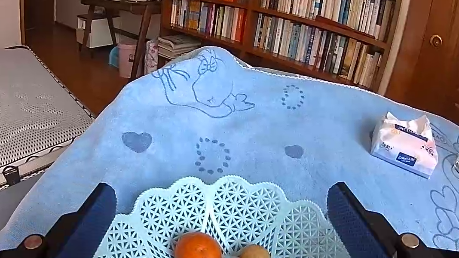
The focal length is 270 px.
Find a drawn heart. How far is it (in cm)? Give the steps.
Pixel: (137, 141)
Edges: (122, 141), (151, 143)
Size in the image = sqrt((151 - 122)**2 + (143 - 141)**2) = 29 px
Physical size ~ 3.2 cm
Distance from the camera = focal length * physical size / size in the image = 270 * 3.2 / 29 = 29.8 cm
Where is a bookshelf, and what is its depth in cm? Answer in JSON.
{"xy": [244, 48], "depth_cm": 161.9}
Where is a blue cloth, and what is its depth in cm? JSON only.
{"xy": [209, 116], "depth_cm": 40.2}
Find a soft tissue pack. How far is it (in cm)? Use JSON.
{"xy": [405, 145], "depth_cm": 35.9}
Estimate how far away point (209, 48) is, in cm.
48.0
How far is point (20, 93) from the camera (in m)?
1.110
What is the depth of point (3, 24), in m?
2.309
